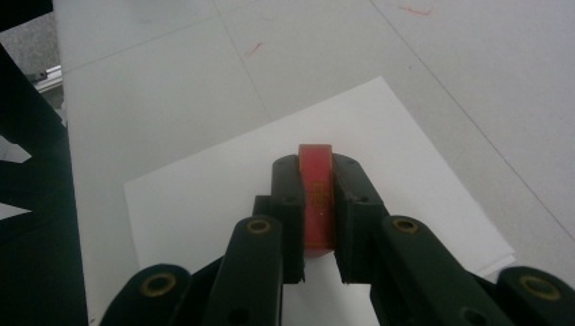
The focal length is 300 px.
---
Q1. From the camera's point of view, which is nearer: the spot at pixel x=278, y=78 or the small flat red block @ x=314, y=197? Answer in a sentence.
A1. Pretty sure it's the small flat red block @ x=314, y=197.

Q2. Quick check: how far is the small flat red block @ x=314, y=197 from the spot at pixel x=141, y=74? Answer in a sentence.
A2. That's roughly 14.5 cm.

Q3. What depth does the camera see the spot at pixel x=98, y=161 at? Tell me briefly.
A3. Depth: 15.6 cm.

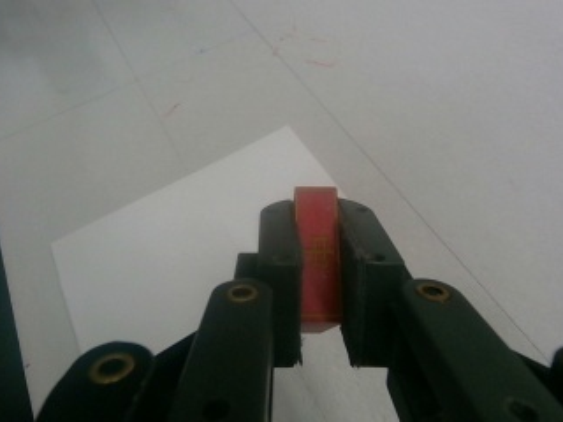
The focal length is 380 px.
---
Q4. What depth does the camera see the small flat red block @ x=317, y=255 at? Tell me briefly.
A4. Somewhere near 9.3 cm.

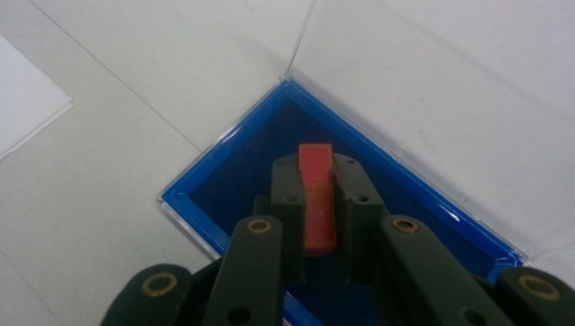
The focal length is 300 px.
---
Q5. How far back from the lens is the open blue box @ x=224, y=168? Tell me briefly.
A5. 13.1 cm, roughly.

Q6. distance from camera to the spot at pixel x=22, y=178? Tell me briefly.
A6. 14.1 cm, roughly.

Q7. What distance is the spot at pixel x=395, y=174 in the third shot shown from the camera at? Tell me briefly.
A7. Somewhere near 13.3 cm.

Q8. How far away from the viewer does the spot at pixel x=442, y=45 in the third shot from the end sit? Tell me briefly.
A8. About 16.8 cm from the camera.

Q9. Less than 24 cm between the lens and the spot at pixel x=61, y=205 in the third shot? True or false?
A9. True.

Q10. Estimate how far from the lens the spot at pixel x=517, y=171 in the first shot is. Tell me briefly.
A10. 13.4 cm or so.

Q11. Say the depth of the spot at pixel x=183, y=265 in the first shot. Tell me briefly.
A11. Looks like 13.0 cm.

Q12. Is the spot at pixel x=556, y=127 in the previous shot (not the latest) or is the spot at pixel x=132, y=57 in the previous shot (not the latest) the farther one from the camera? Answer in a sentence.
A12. That would be the spot at pixel x=132, y=57 in the previous shot (not the latest).

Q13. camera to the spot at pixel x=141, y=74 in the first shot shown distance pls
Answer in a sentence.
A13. The camera is 17.8 cm from the spot at pixel x=141, y=74 in the first shot shown.

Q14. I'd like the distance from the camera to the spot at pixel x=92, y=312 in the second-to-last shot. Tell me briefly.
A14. 18.3 cm, roughly.

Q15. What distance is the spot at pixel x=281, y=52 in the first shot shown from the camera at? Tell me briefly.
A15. Looks like 17.6 cm.

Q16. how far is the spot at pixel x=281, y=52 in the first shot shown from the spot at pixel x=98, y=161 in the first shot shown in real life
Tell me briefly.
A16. roughly 11.8 cm

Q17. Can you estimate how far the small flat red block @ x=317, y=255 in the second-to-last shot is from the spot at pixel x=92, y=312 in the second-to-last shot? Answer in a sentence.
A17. The distance is about 14.0 cm.

